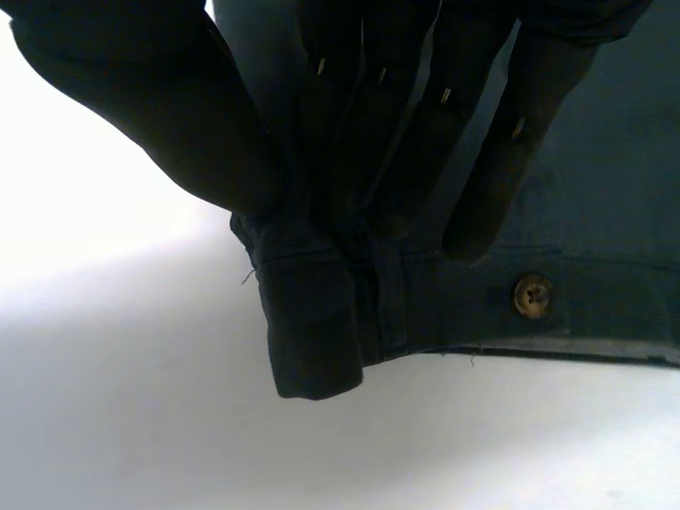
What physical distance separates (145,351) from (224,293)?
0.047 metres

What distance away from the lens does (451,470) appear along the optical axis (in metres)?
0.204

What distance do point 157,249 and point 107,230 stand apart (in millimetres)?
27

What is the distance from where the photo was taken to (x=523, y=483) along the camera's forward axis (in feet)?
0.675

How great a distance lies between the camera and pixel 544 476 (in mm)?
207

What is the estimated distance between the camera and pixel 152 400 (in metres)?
0.199

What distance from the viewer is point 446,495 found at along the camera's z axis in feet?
0.663

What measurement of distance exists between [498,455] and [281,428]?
0.357ft

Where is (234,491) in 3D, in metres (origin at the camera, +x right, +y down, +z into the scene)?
(-0.048, 0.112, 0.195)

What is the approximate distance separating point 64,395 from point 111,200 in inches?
3.80

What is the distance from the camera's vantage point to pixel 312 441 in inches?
7.93

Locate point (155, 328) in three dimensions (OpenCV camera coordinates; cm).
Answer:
(-8.8, 3.8, 20.4)

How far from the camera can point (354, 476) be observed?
200 mm

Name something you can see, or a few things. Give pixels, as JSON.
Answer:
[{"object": "dark shorts", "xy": [627, 191]}, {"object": "brown button", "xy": [531, 296]}]

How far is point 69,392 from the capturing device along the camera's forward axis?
197 millimetres
